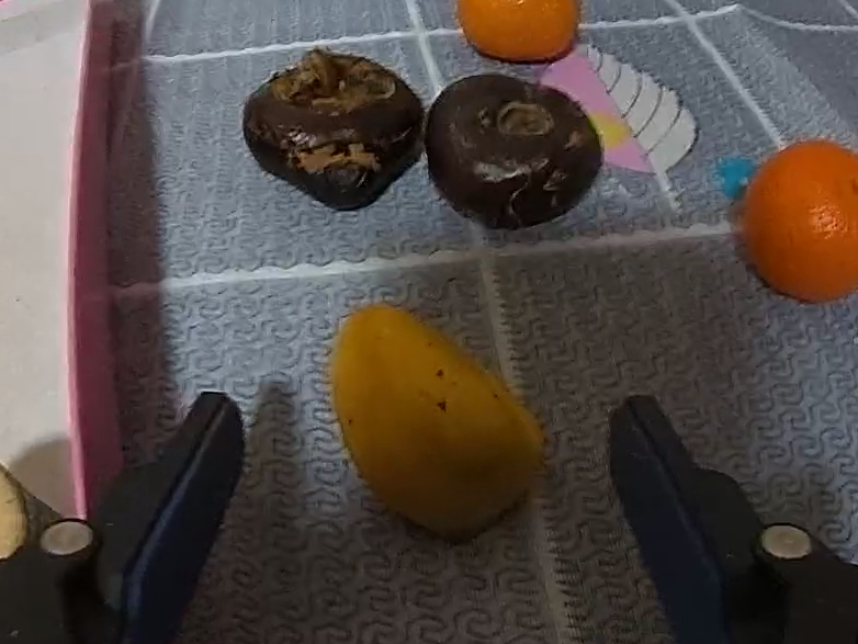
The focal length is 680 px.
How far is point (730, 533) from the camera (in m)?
0.07
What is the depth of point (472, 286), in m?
0.16
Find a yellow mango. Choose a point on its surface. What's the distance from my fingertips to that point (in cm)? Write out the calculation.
Where the fingertips would meet: at (423, 399), depth ≈ 13.1 cm
Yellow mango: at (438, 438), depth ≈ 10.6 cm
Forward = object depth − fingertip depth = 10.6 − 13.1 = -2.5 cm
Right of the fingertips ≈ 0.2 cm
Down from the fingertips ≈ 0.0 cm
Distance = √(forward² + right² + down²) = √((-2.5)² + 0.2² + 0.0²) = 2.5 cm
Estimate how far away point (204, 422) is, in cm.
9.5
